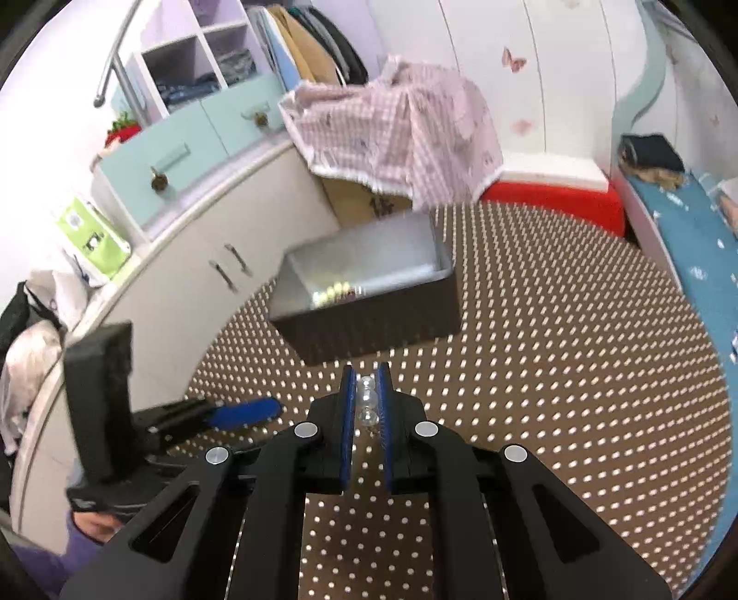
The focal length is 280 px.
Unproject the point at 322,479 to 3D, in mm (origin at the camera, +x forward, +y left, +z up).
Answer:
(61, 10, -43)

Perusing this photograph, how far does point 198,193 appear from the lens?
70.9 centimetres

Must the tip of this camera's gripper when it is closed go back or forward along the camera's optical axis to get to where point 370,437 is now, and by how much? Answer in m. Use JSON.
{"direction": "forward", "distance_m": 0.063}

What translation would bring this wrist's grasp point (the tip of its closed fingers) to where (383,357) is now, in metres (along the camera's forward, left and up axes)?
(0.107, -0.016, -0.004)

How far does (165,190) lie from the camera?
24.11 inches

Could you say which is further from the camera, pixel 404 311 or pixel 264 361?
pixel 264 361

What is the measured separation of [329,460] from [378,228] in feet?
0.725

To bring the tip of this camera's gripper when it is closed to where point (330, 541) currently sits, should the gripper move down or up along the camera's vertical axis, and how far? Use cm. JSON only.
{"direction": "down", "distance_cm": 11.9}

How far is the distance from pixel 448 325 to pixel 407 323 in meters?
0.034

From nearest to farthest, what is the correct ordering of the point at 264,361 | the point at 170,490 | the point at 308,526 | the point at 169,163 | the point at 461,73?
the point at 170,490, the point at 308,526, the point at 264,361, the point at 169,163, the point at 461,73

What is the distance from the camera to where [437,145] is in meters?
0.712

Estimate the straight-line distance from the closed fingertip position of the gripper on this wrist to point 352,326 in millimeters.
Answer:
87

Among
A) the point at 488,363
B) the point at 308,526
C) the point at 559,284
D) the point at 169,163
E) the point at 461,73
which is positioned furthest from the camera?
the point at 461,73

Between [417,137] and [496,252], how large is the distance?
55.2cm

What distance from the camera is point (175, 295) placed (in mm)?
619

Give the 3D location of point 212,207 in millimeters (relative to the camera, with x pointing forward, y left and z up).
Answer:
(672, 413, 278)

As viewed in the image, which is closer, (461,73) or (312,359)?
(312,359)

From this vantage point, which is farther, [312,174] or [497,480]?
[312,174]

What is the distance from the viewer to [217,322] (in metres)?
0.744

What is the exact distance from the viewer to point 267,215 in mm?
836

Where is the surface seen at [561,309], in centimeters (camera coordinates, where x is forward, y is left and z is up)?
(20.4, -17.1, -0.1)

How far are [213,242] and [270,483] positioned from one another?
78.3 cm

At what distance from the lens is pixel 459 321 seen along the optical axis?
218 mm

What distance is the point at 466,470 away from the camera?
0.185ft

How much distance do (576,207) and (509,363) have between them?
1.155 metres

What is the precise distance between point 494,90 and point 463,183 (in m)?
0.685

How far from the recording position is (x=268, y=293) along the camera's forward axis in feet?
1.163
